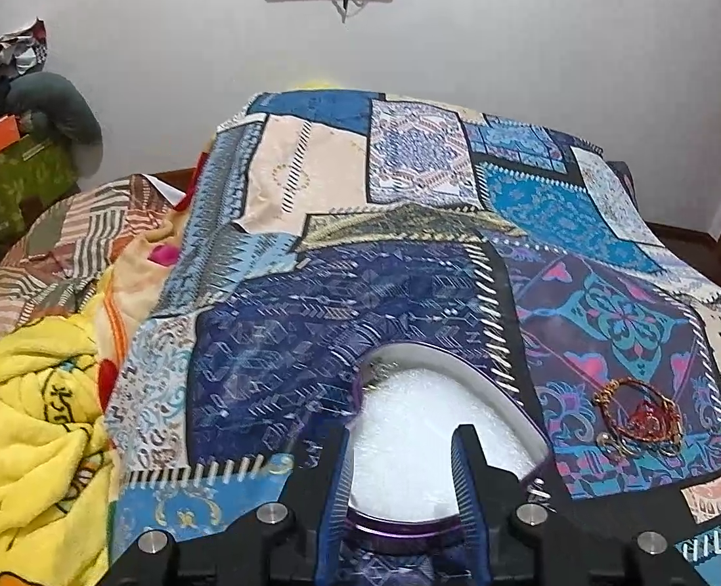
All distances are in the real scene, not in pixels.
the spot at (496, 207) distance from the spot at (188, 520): 546 mm
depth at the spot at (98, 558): 218 mm
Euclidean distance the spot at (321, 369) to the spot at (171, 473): 118 mm
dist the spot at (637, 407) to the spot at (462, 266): 163 mm
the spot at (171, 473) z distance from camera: 213 mm
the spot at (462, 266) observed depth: 286 mm
